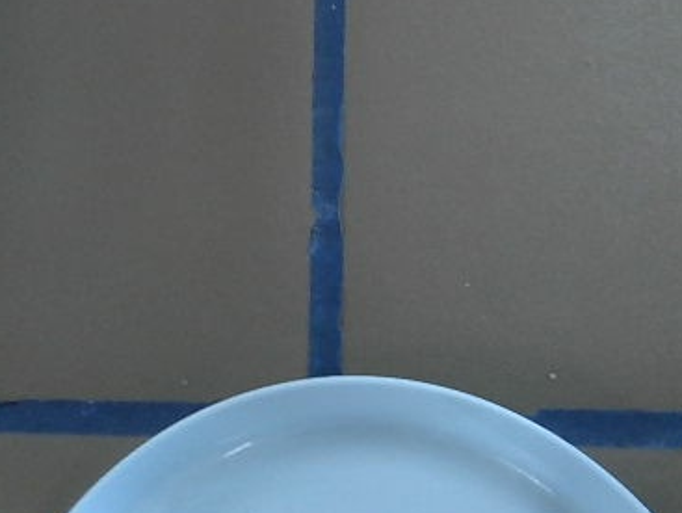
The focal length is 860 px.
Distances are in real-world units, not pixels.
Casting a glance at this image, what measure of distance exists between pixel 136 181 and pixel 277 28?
0.217 ft

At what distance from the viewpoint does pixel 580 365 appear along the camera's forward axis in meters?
0.235

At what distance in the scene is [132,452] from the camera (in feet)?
0.735

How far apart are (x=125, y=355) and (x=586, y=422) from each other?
0.131 meters

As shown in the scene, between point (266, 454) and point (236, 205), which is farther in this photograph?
point (236, 205)

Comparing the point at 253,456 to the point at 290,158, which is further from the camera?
the point at 290,158

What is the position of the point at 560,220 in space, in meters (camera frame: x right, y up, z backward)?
(0.063, 0.010, -0.247)

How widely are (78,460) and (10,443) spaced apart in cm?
2.2

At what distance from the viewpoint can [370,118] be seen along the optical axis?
262 millimetres

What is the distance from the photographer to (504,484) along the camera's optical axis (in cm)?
22.2

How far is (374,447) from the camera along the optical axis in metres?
0.226

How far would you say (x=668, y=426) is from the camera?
22.9cm

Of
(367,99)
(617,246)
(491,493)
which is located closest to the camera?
(491,493)

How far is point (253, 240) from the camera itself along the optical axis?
10.08 inches

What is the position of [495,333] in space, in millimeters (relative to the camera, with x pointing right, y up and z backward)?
(43, -22, -240)

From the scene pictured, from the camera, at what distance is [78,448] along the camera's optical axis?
0.804ft

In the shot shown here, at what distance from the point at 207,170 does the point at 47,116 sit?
2.26 inches

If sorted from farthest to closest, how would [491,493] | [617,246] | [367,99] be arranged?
[367,99] > [617,246] > [491,493]

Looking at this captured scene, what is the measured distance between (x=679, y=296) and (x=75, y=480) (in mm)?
176

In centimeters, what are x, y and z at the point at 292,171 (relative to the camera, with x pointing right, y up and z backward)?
(-1.5, 2.6, -26.0)

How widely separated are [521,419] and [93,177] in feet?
0.485

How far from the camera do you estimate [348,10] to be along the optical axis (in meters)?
0.273
